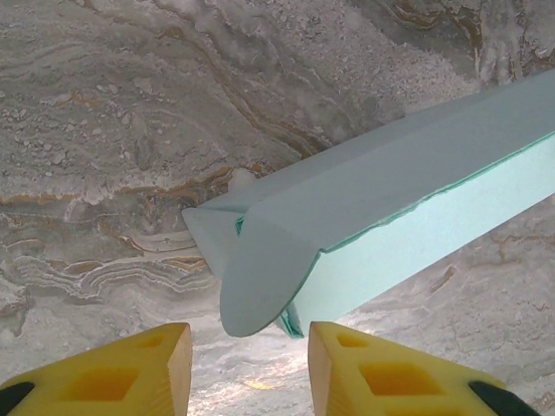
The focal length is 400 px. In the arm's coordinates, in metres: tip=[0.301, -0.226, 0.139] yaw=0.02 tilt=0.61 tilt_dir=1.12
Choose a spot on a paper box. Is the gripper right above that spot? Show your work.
Paper box: pixel (399, 186)
Where the gripper would land: (239, 336)
Error right in the picture ≈ 0.044 m
Error up in the picture ≈ 0.039 m
Picture right, in the arm's axes = (cos(yaw), sin(yaw)) = (cos(0.02), sin(0.02)) = (1.000, 0.020)
Picture up, in the arm's axes = (-sin(yaw), cos(yaw)) = (-0.020, 1.000)
Move = error right × picture right + error up × picture up = 0.044 × (1.000, 0.020) + 0.039 × (-0.020, 1.000) = (0.043, 0.040) m
Target = tip + move = (0.301, -0.226) + (0.043, 0.040) = (0.344, -0.186) m
Length of the move = √(0.043² + 0.040²) = 0.059 m
Lined up (within 0.02 m)? 0.059 ≥ 0.02, so no
